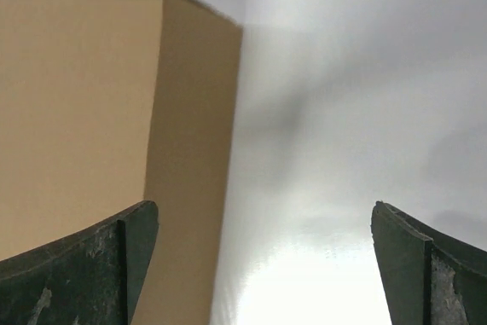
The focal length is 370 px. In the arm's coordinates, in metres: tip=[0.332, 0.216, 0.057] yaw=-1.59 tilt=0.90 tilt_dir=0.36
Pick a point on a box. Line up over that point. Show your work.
Box: at (81, 70)
Going straight down, the gripper lands at: (309, 197)
Offset right in the picture ≈ -0.085 m
Offset up in the picture ≈ 0.061 m
Picture right, in the arm's axes = (cos(yaw), sin(yaw)) = (cos(-1.59), sin(-1.59)) = (-0.019, -1.000)
Picture up, in the arm's axes = (-sin(yaw), cos(yaw)) = (1.000, -0.019)
Move = offset right × picture right + offset up × picture up = -0.085 × (-0.019, -1.000) + 0.061 × (1.000, -0.019) = (0.063, 0.084) m
Target = tip + move = (0.332, 0.216) + (0.063, 0.084) = (0.395, 0.300) m
Length of the move = √(0.063² + 0.084²) = 0.105 m
Lined up before moving (within 0.02 m)? 0.105 ≥ 0.02, so no
